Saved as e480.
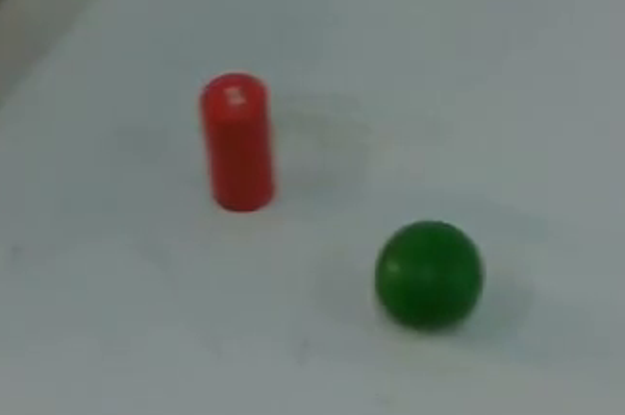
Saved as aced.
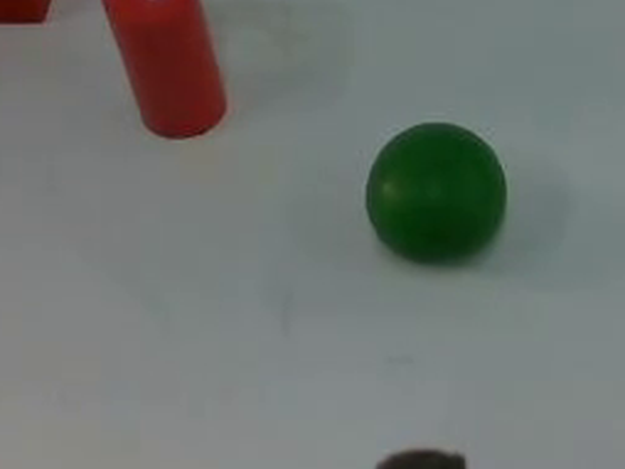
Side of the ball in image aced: right.
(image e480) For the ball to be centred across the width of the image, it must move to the left.
